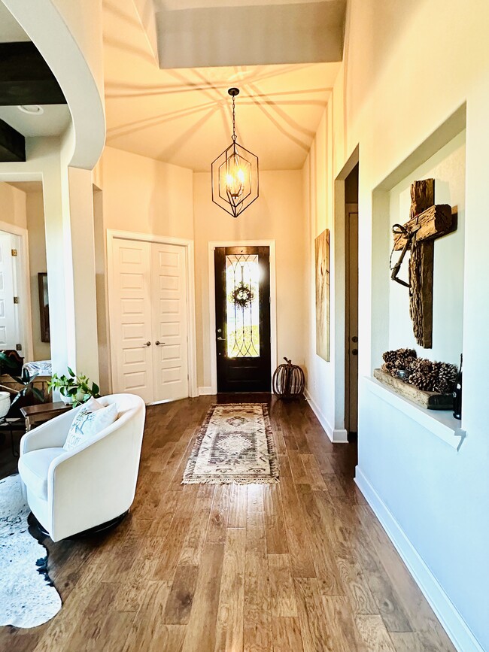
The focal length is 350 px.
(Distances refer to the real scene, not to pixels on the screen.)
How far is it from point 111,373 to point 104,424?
2438mm

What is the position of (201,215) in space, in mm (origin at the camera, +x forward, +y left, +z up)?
(5402, 648, 1687)

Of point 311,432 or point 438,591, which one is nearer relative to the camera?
point 438,591

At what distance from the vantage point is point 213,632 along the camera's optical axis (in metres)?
1.51

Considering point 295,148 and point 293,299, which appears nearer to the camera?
point 295,148

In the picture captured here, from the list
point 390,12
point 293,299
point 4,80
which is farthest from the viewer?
point 293,299

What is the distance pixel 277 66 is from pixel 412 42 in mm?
1517

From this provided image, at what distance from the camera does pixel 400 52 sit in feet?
6.33

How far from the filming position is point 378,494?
7.64ft

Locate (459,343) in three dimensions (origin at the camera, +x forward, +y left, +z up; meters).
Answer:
(1.70, -1.03, -0.08)

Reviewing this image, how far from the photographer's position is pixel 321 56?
2916mm

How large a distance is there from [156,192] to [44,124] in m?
1.71

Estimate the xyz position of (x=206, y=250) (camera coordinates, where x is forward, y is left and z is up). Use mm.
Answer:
(5426, 582, 1164)

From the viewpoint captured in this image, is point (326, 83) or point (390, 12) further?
point (326, 83)

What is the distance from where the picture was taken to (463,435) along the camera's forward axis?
140 centimetres

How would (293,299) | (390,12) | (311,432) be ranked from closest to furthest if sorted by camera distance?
(390,12)
(311,432)
(293,299)

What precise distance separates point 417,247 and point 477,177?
581 millimetres

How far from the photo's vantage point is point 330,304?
362cm

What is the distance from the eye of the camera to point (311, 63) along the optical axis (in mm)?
2936

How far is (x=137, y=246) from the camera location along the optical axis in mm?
4734

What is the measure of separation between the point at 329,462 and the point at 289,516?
0.90 m

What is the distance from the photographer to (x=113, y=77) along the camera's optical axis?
3.06 metres

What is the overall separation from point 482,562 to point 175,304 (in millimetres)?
4467
